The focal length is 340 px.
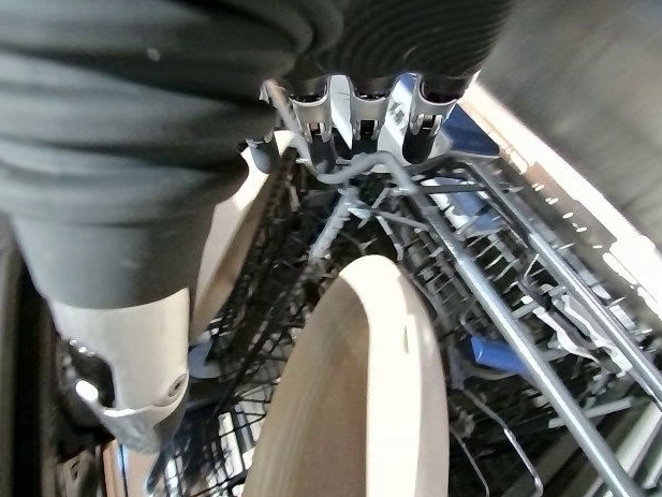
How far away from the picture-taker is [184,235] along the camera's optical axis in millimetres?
68

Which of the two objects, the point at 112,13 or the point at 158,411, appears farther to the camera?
the point at 158,411

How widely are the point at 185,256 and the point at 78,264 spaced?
1.9cm

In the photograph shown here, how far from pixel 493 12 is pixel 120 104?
70mm

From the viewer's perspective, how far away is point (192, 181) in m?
0.060

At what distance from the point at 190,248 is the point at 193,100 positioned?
31 mm

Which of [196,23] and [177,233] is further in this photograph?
[177,233]

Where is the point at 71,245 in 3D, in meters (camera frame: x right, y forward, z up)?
(-0.048, 0.061, 0.001)

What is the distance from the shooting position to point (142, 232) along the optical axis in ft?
0.205

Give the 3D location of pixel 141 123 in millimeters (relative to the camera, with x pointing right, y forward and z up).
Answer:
(-28, 50, 18)

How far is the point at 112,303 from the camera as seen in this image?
7.3 cm

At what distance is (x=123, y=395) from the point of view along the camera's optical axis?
0.103m

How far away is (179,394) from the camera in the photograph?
0.121 meters

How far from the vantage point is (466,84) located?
4.15 inches

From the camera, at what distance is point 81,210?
5.6 centimetres

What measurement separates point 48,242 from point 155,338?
3.8cm

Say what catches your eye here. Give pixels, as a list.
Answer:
- dishwasher rack [525,313]

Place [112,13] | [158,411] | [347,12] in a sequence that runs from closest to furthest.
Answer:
[112,13]
[347,12]
[158,411]
